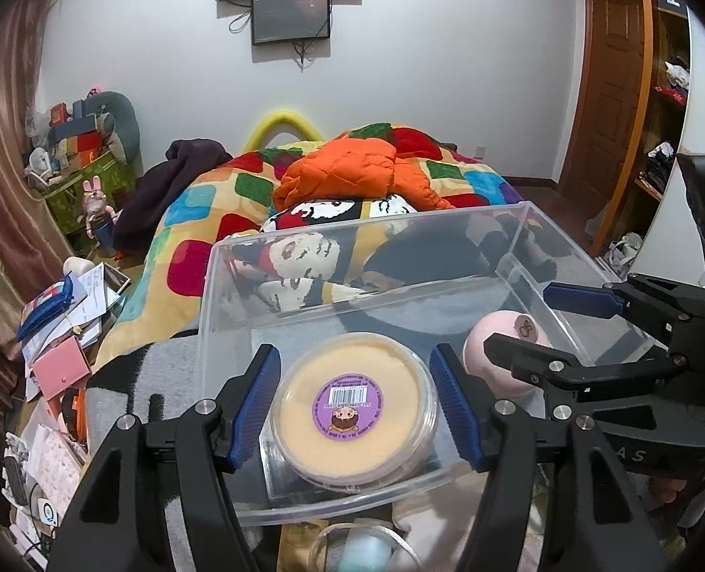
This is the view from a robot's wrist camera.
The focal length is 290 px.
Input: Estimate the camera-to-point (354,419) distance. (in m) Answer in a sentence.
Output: Point (354,419) lies at roughly 0.11 m from the camera.
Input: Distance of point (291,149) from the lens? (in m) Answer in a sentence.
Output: From the lens, point (291,149) is about 0.88 m away.
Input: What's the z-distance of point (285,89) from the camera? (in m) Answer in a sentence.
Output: Point (285,89) lies at roughly 1.28 m from the camera.
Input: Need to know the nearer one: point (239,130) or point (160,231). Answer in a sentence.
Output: Measured from the camera, the closer of point (239,130) and point (160,231) is point (160,231).
